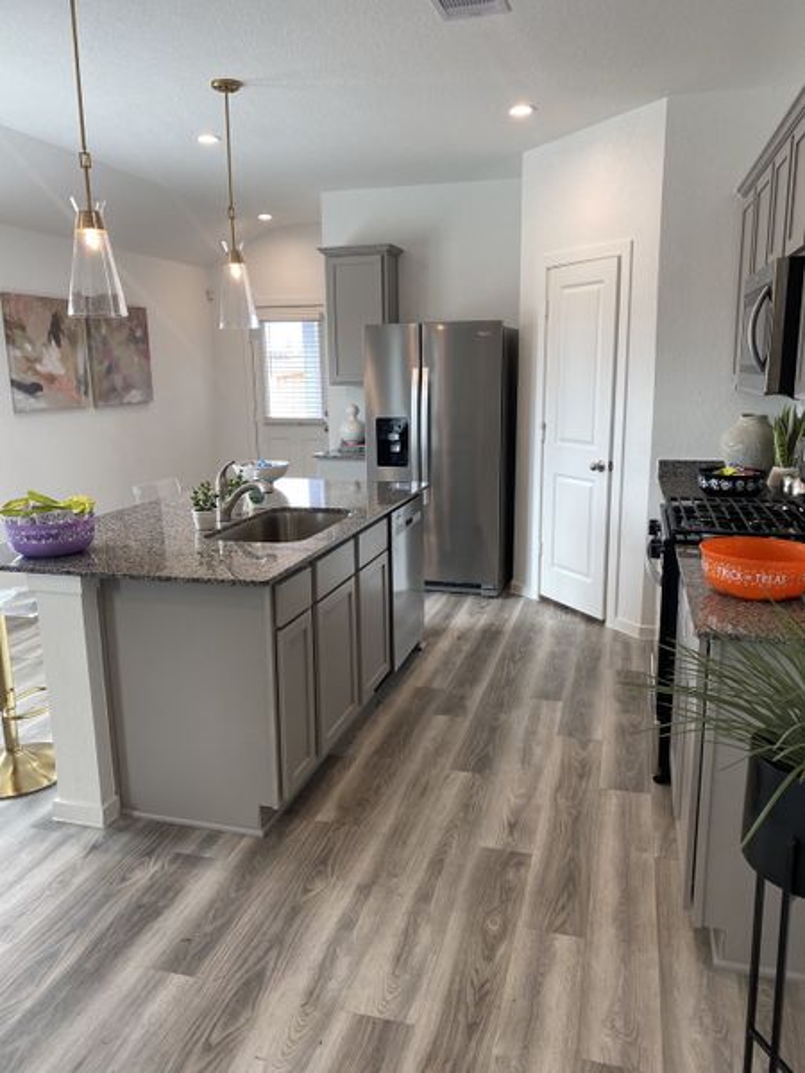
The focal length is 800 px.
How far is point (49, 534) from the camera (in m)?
2.625
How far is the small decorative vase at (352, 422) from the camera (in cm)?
610.4
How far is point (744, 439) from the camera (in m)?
3.658
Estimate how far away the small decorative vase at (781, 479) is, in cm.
335.1
